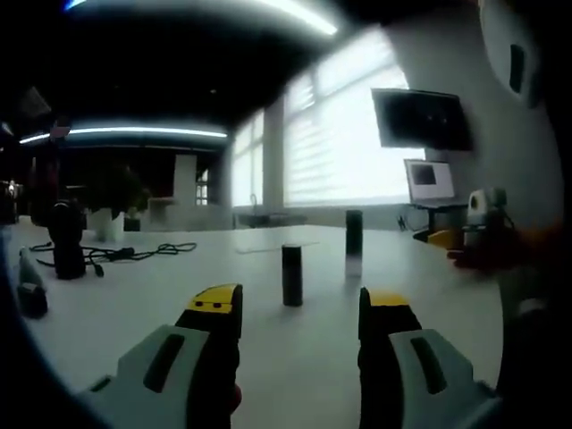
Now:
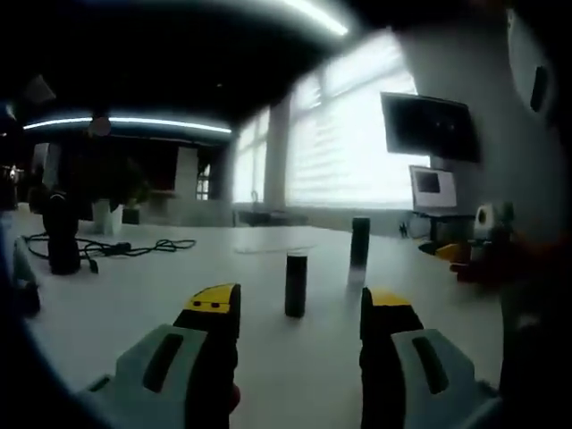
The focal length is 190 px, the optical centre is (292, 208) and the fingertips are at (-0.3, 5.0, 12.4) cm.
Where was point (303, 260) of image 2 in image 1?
[297, 251]
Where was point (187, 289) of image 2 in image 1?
[189, 289]
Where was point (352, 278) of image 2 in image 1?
[349, 271]
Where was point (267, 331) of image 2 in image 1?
[267, 323]
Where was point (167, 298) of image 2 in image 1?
[170, 298]
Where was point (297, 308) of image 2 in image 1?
[294, 297]
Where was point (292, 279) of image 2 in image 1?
[288, 270]
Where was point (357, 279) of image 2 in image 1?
[354, 271]
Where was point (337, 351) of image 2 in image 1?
[336, 345]
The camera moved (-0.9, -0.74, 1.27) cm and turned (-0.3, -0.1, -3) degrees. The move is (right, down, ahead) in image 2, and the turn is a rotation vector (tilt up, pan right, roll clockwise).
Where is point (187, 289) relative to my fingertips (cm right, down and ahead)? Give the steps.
Match in image 1: (189, 289)
Lens distortion: too large to triangulate
Depth by eye ≈ 27.4 cm
Right of the camera ≈ -18.6 cm
Down from the camera ≈ 14.1 cm
From the fingertips = (right, down, depth) − fingertips = (-18.6, 14.1, 27.4) − (-0.3, 5.0, 12.4) = (-18.3, 9.1, 15.0) cm
Would closing now pinch that exact spot? no
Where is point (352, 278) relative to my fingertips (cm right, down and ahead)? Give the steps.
Match in image 1: (349, 271)
Lens distortion: small
Without the rotation = (349, 271) rotated by (0.3, 0.1, 3) degrees = (346, 273)
Shift in x = 346 − 352 = -6 px, too small to triangulate
Depth by eye ≈ 31.1 cm
Right of the camera ≈ 10.6 cm
Down from the camera ≈ 12.5 cm
From the fingertips = (right, down, depth) − fingertips = (10.6, 12.5, 31.1) − (-0.3, 5.0, 12.4) = (10.9, 7.5, 18.7) cm
Would closing now pinch that exact spot? no
